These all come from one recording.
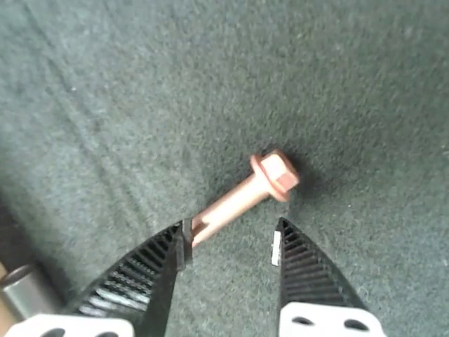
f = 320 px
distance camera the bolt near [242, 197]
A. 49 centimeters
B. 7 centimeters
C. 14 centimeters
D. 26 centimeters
C

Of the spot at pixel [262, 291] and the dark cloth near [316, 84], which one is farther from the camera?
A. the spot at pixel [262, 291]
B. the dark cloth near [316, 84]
A

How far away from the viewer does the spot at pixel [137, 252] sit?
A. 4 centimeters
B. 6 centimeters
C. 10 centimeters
C

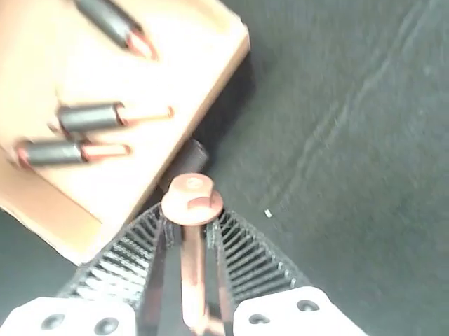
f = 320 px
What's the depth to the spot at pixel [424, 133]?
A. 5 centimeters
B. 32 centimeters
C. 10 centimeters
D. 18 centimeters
D

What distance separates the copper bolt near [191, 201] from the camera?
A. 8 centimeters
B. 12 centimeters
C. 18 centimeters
B

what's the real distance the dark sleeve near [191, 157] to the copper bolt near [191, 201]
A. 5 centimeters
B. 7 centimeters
B

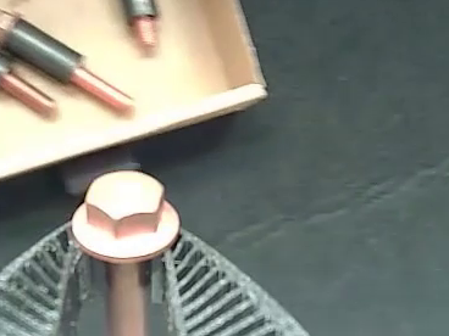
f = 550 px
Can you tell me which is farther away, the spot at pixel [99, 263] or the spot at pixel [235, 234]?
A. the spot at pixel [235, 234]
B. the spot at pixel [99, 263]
A

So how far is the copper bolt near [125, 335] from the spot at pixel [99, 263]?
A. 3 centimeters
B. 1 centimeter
A

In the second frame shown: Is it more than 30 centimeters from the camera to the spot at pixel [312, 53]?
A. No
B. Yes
A

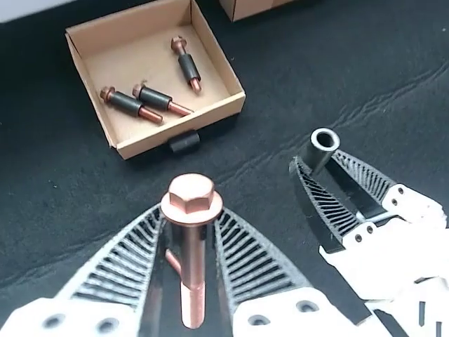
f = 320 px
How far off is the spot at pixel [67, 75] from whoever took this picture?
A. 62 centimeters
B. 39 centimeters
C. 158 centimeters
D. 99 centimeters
B

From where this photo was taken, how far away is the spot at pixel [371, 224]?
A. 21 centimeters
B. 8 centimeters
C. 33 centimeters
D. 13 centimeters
A

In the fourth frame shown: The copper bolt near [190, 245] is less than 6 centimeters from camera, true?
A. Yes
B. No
B

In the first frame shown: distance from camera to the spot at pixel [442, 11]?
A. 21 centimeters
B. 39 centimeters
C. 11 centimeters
C

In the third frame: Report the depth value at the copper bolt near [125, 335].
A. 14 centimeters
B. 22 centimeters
A

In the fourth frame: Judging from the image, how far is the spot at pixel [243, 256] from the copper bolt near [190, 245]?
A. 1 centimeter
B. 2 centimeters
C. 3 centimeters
C

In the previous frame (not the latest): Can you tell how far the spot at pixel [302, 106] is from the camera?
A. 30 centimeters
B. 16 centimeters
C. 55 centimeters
A

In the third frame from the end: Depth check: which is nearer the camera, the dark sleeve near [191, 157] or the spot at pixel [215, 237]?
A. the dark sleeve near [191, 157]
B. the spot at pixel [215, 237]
B

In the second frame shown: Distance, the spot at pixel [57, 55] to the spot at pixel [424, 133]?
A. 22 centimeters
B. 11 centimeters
A

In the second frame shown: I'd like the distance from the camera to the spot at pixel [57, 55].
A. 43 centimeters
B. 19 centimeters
B

